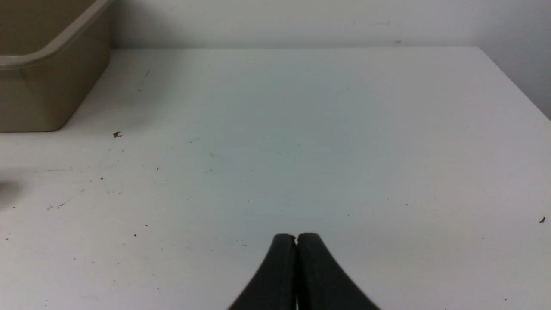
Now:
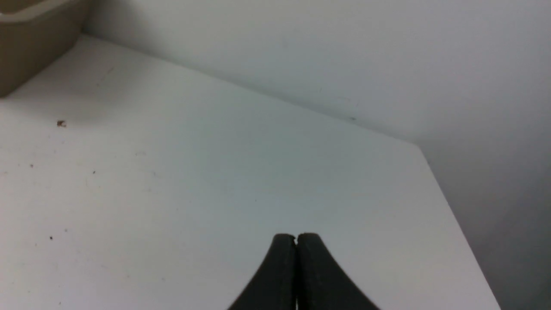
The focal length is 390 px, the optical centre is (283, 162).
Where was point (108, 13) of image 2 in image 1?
[129, 21]
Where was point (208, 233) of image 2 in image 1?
[274, 195]
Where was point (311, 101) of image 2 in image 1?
[347, 39]
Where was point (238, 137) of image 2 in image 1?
[281, 98]
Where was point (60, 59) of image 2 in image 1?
[101, 78]
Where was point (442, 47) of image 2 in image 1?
out of view
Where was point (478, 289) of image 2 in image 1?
out of view
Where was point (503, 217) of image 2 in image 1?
out of view
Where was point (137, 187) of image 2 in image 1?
[198, 172]
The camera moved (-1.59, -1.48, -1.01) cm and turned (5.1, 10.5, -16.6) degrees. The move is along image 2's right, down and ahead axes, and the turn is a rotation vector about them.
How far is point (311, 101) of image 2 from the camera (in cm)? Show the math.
Match in image 1: (347, 39)
Lens distortion: small
With the camera's turn undone = (347, 39) rotated by (-5.1, -10.5, 16.6) degrees = (301, 90)
Parallax in y = 90 − 101 = -11 px
Pixels from centre = 90 − 162 = -72 px
Depth = (focal length × move down − pixels from centre × move ahead) / parallax = (390 × (-1.48) − (-72) × (-1.01)) / (-11) = (-577.2 − 72.72) / (-11) = -649.92 / (-11) = 59.1 cm
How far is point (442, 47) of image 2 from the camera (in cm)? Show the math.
Match in image 1: out of view, so can't triangulate
Depth by eye ≈ 54.8 cm
